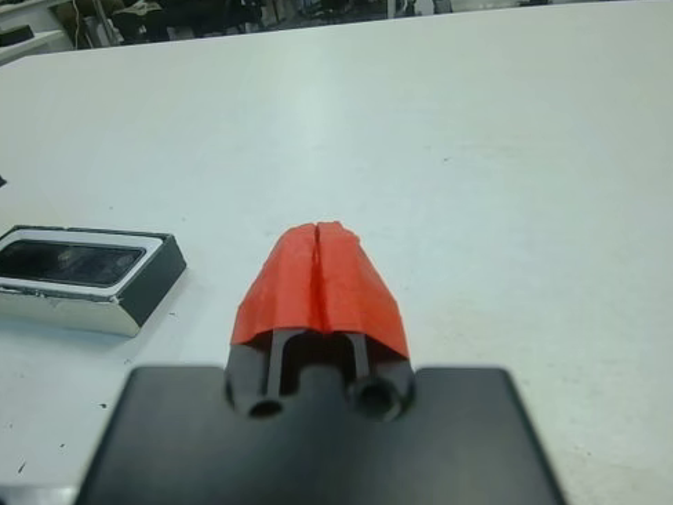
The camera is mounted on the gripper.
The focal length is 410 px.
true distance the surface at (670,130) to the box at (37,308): 343 mm
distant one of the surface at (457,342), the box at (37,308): the box at (37,308)
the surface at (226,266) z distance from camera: 200 mm
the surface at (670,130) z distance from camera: 242 mm
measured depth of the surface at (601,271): 167 mm
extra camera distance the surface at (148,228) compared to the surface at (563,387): 108 mm
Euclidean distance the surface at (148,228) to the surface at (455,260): 174 mm
